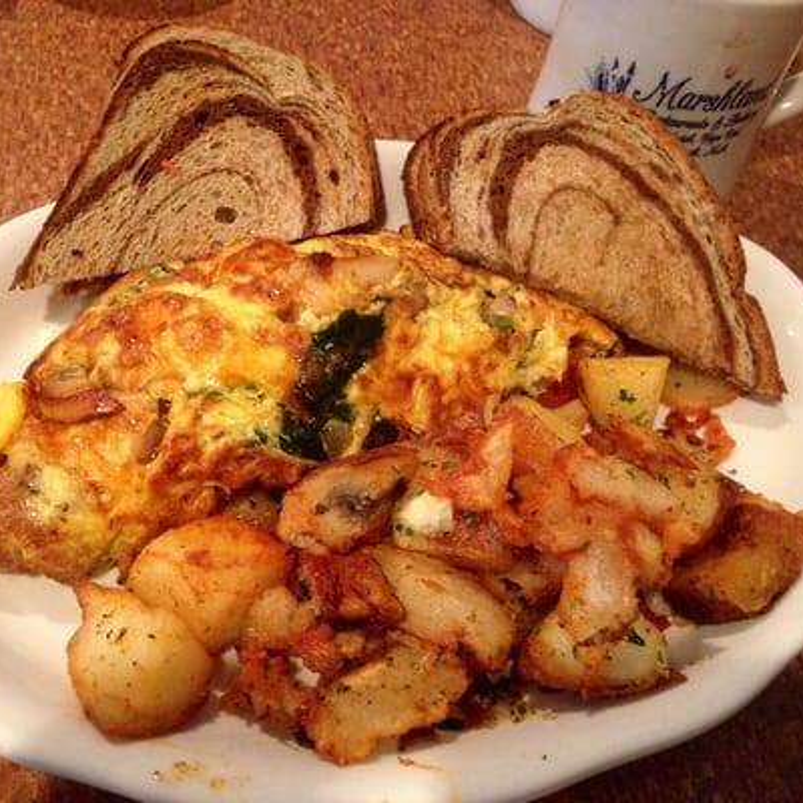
[request] how far is the sliced mushroom near (346, 500) from the swirled rye bread near (597, 227) in real life
Answer in mm. Use a full sentence.
[reply] A straight line from the swirled rye bread near (597, 227) to the sliced mushroom near (346, 500) would be 135 mm long.
[request] How long is the sliced mushroom near (346, 500) in actual size (mm)? Use a full sentence.
[reply] The longest side of the sliced mushroom near (346, 500) is approximately 41 mm.
[request] Give the 3D distance separating the omelette near (249, 390) and the diced potato near (386, 699). Answer in mm. Use a full sentence.
[reply] The estimated distance from the diced potato near (386, 699) to the omelette near (249, 390) is 92 mm.
[request] I need to know which of the diced potato near (386, 699) and the swirled rye bread near (597, 227) is farther from the camera. Use a full sentence.
[reply] Between the swirled rye bread near (597, 227) and the diced potato near (386, 699), the one that lies farther from the camera is the swirled rye bread.
